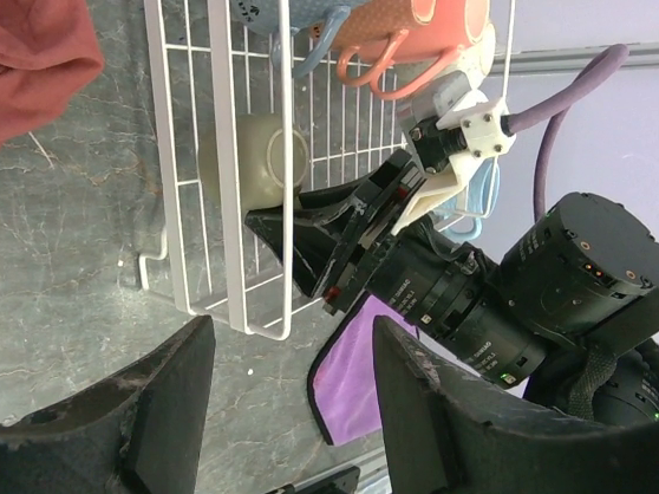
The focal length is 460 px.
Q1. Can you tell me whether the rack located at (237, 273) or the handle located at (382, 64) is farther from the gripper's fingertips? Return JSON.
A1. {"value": "handle"}

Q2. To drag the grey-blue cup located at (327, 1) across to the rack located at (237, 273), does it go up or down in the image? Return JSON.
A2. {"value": "down"}

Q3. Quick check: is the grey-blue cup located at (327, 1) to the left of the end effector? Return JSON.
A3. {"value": false}

